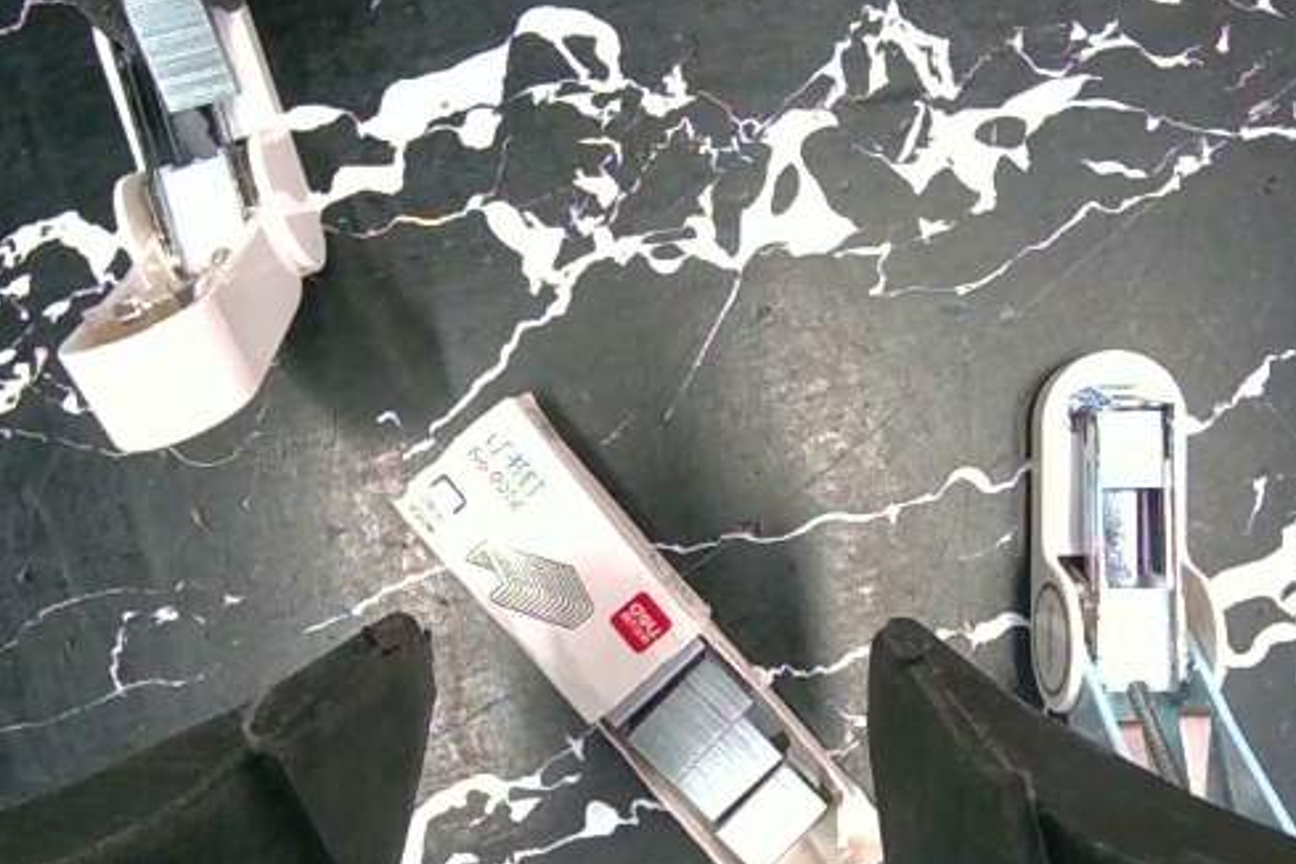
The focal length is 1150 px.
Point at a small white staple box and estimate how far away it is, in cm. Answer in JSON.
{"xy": [507, 507], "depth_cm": 20.2}
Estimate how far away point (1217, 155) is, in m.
0.220
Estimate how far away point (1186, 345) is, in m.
0.222
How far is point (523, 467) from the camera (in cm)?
20.2
